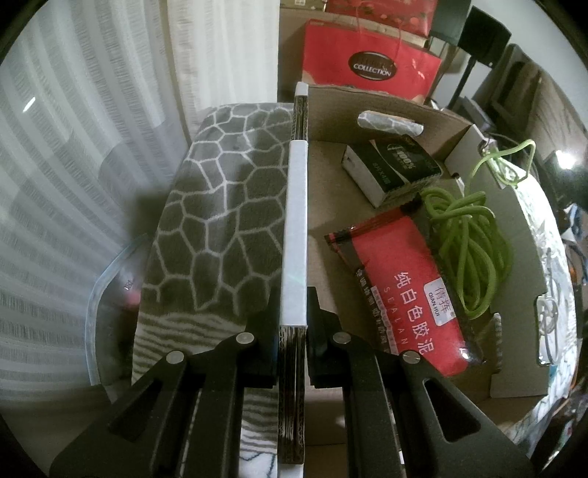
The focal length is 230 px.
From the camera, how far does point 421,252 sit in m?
0.105

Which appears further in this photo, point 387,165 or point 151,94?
point 151,94

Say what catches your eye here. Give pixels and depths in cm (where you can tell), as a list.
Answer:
- red packet [408,291]: 9.9 cm
- cord [467,243]
- cardboard box [294,228]: 9.0 cm
- dark little box [391,169]: 15.0 cm
- blanket [217,228]: 16.0 cm

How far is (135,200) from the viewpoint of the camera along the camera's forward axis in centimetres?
28.5

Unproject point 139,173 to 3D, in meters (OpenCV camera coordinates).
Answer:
(-0.232, -0.097, 0.273)

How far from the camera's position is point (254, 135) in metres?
0.205

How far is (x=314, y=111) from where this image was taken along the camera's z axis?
0.569 feet

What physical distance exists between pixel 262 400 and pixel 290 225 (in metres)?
0.104

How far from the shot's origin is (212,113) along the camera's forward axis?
0.731ft

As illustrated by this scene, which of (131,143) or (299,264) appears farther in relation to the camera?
(131,143)

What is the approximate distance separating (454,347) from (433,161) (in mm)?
151

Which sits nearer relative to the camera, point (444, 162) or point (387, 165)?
point (387, 165)

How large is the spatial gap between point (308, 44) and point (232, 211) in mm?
453

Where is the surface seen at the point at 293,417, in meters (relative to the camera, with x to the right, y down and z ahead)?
(0.000, 0.070, 0.068)

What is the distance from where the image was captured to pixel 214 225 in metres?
0.161

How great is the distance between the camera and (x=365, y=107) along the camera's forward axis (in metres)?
0.165

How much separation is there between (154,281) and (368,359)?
145 mm

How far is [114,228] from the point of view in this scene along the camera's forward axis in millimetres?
267
